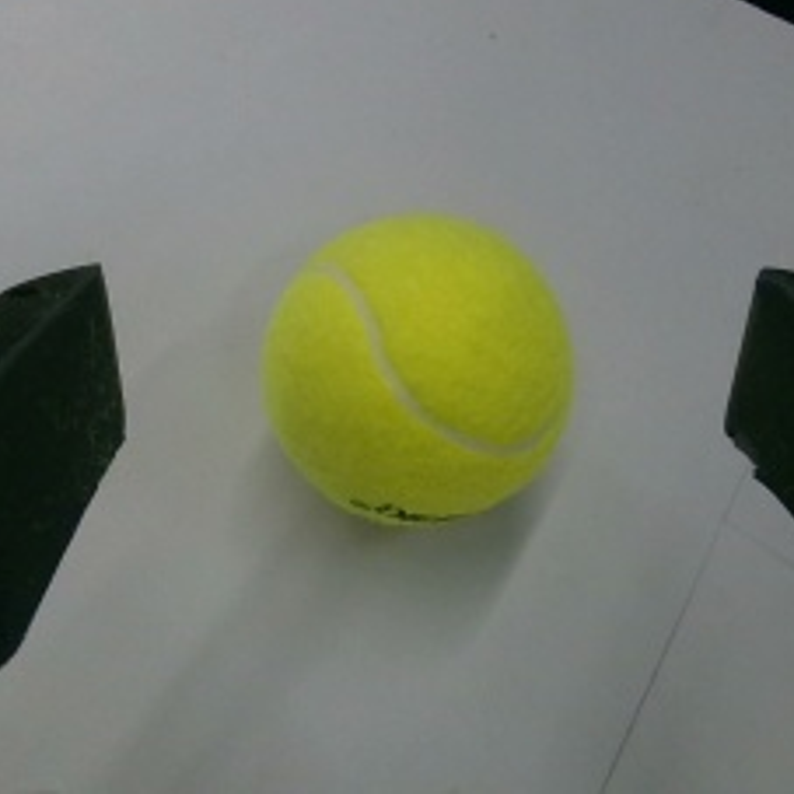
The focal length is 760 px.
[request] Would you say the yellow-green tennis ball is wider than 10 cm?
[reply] No
